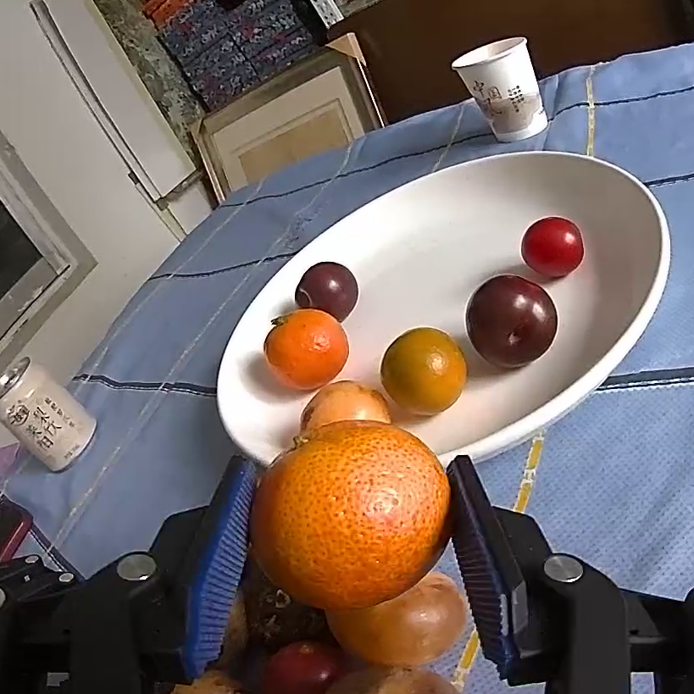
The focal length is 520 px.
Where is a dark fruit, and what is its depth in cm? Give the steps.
Pixel: (511, 315)
Edge pixels: (488, 280), (533, 359)
Size in pixels = sqrt((533 - 488)^2 + (359 - 280)^2) = 91 px
Actual size ≈ 3.9 cm
Depth = focal length * actual size / size in pixels = 520 * 3.9 / 91 = 22.3 cm
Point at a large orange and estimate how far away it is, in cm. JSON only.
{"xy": [351, 510], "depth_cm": 10.2}
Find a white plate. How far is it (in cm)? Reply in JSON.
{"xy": [422, 247], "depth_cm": 35.7}
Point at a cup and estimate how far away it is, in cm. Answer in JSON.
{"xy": [497, 74], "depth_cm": 39.9}
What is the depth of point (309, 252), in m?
0.377
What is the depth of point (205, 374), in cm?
39.3
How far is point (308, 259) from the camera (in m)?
0.374
